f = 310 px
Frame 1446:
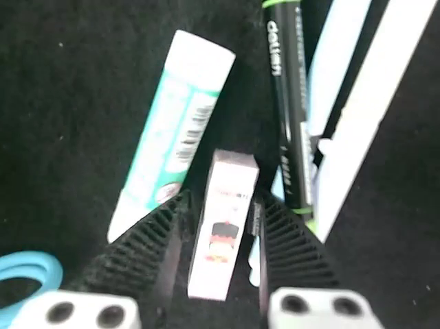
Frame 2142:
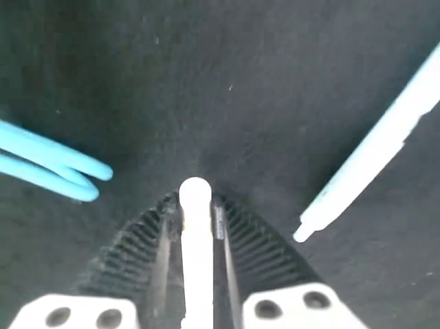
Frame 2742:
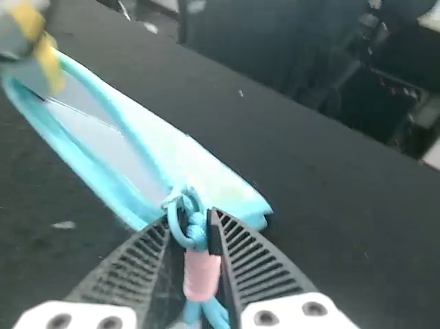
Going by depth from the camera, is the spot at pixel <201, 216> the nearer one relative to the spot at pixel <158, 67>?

Yes

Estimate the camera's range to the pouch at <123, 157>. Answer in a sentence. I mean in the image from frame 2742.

By my estimate, the pouch at <123, 157> is 15.0 centimetres from the camera.

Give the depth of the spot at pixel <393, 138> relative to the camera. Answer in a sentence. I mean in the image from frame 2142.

From where the picture was taken, the spot at pixel <393, 138> is about 12.0 centimetres away.

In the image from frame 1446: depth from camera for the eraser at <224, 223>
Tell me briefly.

The depth of the eraser at <224, 223> is 11.6 centimetres.

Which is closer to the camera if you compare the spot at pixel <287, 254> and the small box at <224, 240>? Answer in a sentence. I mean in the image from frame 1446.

Of the spot at pixel <287, 254> and the small box at <224, 240>, the shallower in depth is the spot at pixel <287, 254>.

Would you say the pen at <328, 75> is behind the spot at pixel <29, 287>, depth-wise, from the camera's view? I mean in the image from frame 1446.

No

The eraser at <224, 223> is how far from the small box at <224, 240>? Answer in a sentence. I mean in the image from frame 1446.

Taking depth into account, the small box at <224, 240> and the eraser at <224, 223> are 0.7 centimetres apart.

